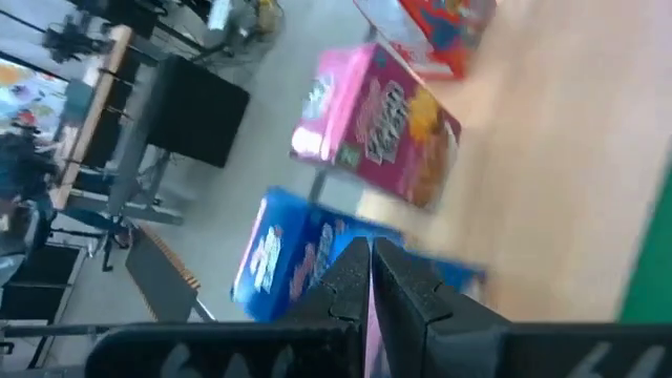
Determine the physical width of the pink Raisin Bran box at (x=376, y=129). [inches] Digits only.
2.9
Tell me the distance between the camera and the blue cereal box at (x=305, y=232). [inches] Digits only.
7.3
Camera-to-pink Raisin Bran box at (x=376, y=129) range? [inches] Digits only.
7.8
